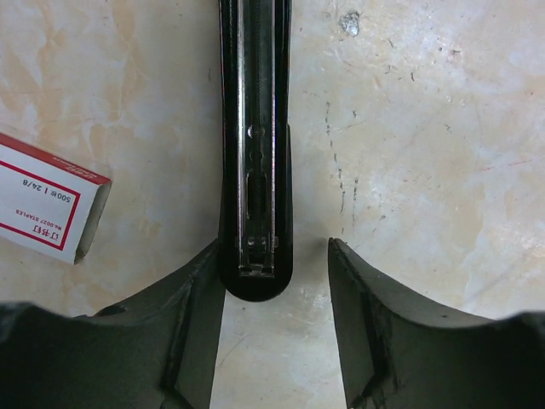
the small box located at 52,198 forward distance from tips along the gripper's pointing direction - 6 millimeters.
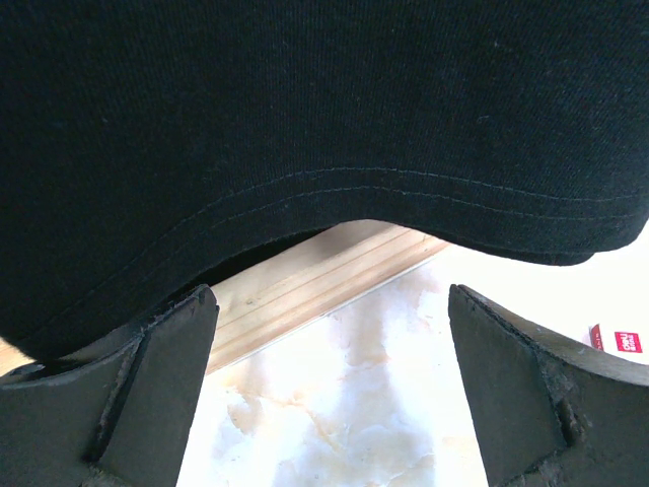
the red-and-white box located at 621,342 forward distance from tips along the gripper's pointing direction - 6 millimeters.
